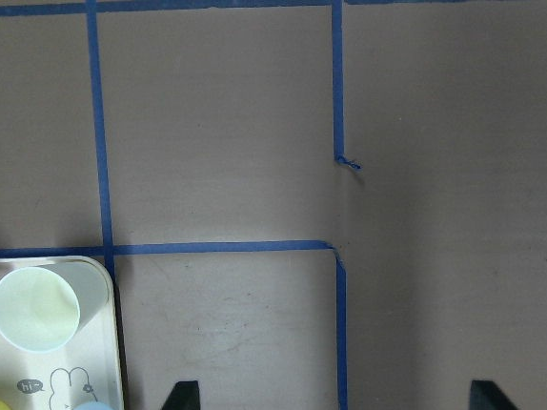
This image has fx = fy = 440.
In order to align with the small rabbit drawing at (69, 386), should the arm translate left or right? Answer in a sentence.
Aligning the TCP with the small rabbit drawing at (69, 386) requires a shift to the left.

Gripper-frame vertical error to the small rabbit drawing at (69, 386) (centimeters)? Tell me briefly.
It's 14.7 cm down in the gripper's frame.

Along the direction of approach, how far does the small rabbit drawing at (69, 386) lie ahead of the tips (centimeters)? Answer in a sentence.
The approach-axis offset between the TCP and the small rabbit drawing at (69, 386) is 30.1 cm.

